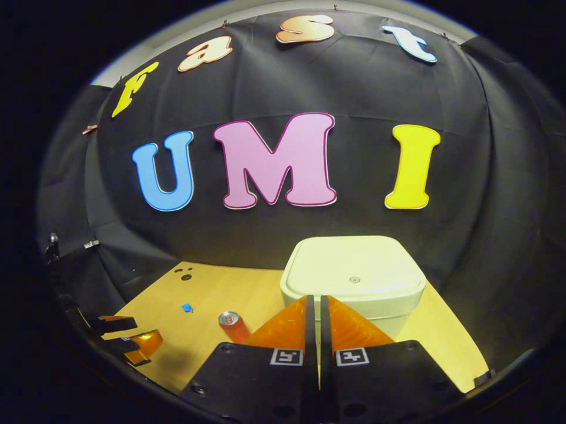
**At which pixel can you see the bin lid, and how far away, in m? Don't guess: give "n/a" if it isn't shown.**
column 353, row 268, 0.244 m

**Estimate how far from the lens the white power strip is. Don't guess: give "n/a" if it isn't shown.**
n/a

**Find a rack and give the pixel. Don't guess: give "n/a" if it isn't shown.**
n/a

